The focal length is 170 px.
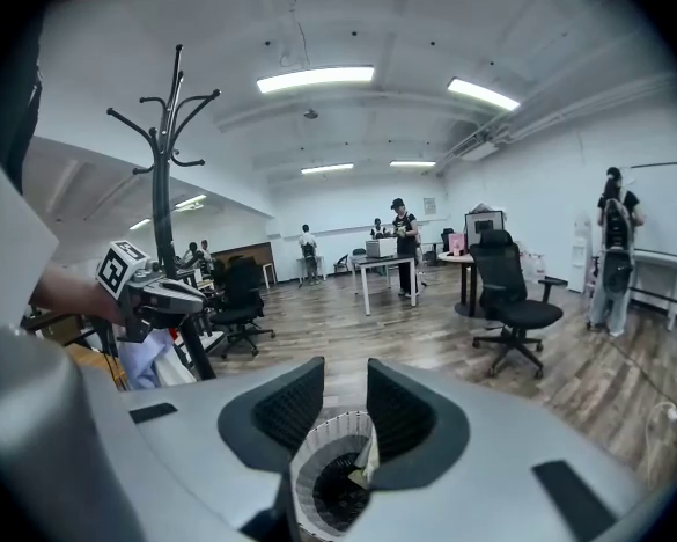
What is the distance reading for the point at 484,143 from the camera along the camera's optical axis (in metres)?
2.48

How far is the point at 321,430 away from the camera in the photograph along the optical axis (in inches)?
19.32

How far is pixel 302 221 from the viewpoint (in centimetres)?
518.7

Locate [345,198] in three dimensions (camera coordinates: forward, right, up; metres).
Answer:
(5.064, 0.200, 2.179)

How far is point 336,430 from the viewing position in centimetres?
52.7

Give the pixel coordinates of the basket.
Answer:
[325, 475]

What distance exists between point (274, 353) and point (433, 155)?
18.460ft

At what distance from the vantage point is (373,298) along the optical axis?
3000 mm

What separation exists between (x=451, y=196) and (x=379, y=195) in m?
2.31

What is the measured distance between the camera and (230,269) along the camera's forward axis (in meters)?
2.15

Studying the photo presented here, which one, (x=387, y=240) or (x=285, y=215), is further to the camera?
(x=285, y=215)

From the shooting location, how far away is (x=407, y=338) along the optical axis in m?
1.63

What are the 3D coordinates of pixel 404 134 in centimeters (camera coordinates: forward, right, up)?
(331.4, 148.5, 314.9)

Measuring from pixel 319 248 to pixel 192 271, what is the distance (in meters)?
3.79

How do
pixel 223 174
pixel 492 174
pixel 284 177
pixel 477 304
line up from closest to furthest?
1. pixel 477 304
2. pixel 223 174
3. pixel 492 174
4. pixel 284 177

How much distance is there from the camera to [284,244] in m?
5.33

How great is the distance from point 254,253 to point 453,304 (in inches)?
215.68

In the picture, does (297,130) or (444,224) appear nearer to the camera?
(297,130)
